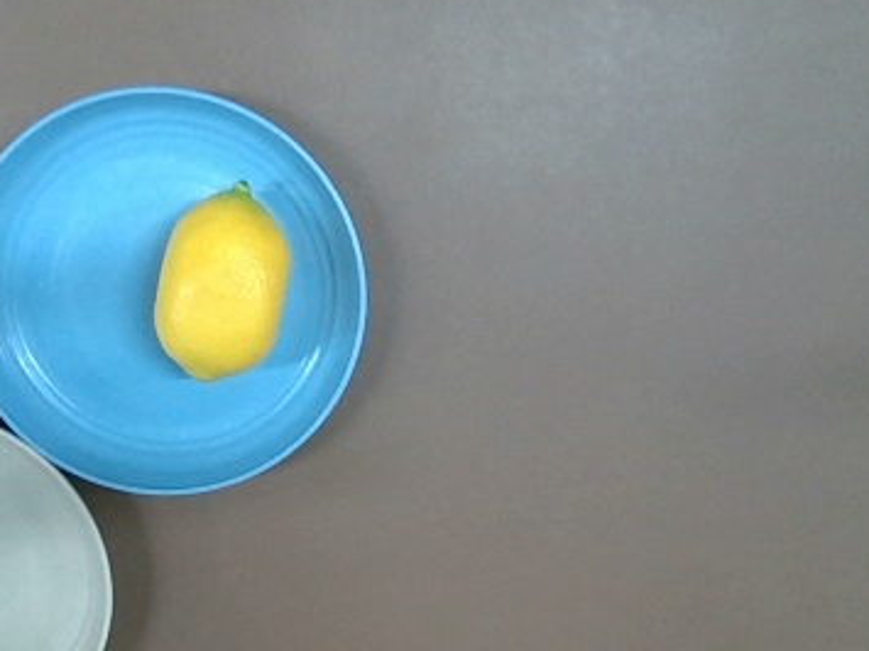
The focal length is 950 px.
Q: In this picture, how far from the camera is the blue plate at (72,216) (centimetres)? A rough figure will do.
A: 47 centimetres
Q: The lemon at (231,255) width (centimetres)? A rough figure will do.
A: 5 centimetres
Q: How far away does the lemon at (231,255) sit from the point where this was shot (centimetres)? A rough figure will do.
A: 42 centimetres
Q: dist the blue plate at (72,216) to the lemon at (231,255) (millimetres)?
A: 100 millimetres
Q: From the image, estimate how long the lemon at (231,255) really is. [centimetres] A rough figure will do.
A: 9 centimetres
